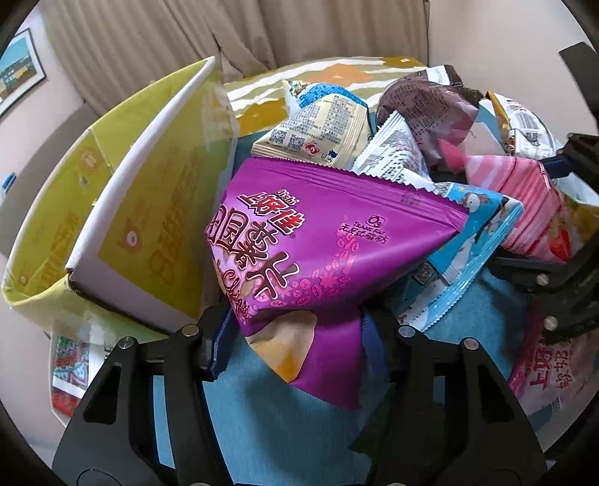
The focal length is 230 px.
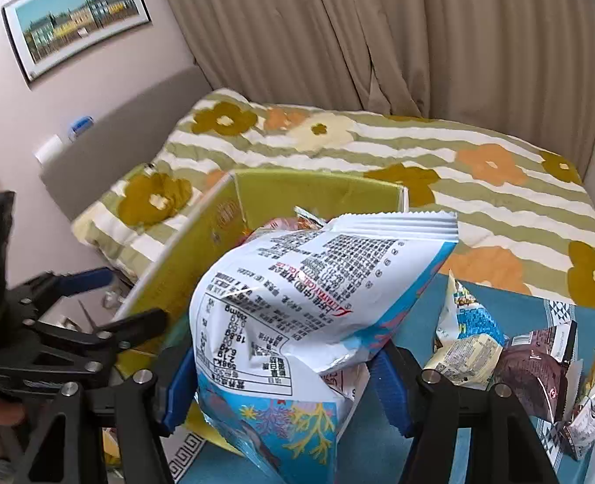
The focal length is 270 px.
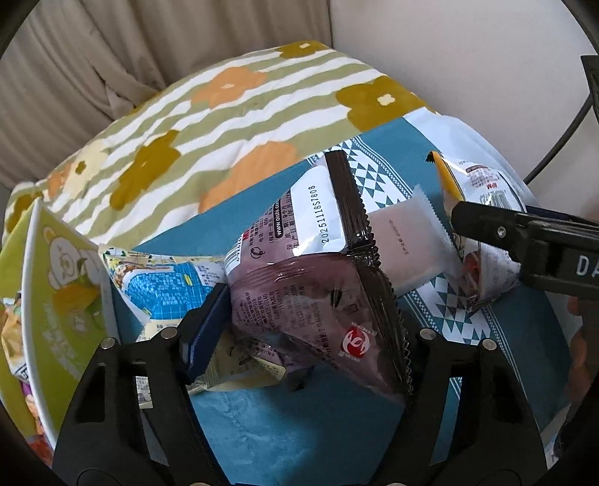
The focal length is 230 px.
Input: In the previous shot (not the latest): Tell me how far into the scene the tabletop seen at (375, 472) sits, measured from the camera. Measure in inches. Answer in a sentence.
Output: The depth is 7.6 inches.
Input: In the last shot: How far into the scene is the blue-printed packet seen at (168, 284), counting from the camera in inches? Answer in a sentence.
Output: I'd say 4.2 inches.
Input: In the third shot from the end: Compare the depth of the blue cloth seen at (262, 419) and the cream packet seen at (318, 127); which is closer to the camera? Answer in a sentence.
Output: I'd say the blue cloth.
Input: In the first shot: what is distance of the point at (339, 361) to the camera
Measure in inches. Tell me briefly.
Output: About 3.4 inches.
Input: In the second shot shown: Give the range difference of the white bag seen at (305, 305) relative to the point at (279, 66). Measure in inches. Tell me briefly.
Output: Roughly -44.2 inches.
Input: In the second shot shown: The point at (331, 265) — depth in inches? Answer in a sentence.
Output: I'd estimate 3.2 inches.
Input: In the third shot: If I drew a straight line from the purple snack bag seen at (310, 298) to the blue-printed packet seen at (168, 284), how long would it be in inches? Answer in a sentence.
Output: I get 3.1 inches.
